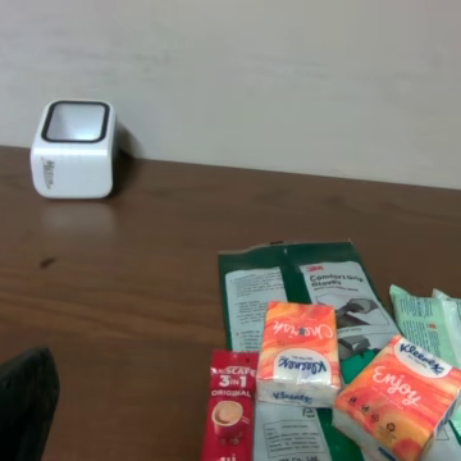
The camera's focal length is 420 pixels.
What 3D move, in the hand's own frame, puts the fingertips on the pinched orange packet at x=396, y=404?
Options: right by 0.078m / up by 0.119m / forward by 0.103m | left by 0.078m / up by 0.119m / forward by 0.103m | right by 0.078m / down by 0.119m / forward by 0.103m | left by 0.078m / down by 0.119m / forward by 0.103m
right by 0.078m / down by 0.119m / forward by 0.103m
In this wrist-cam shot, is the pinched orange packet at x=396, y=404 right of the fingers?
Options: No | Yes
Yes
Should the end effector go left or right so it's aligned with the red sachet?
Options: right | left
left
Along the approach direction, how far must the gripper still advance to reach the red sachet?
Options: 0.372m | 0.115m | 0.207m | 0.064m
0.115m
